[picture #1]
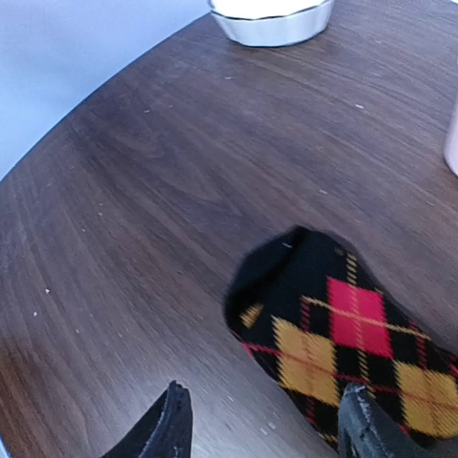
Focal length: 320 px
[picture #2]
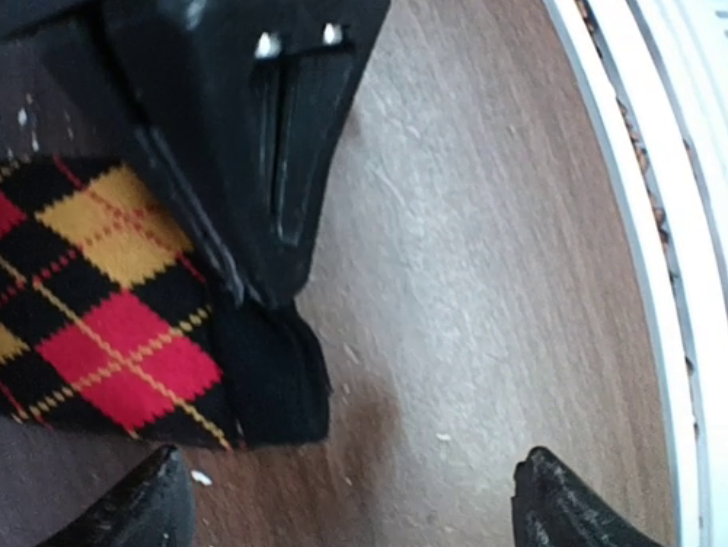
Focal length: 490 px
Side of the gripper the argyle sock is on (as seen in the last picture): left
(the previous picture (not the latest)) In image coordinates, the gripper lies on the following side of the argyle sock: left.
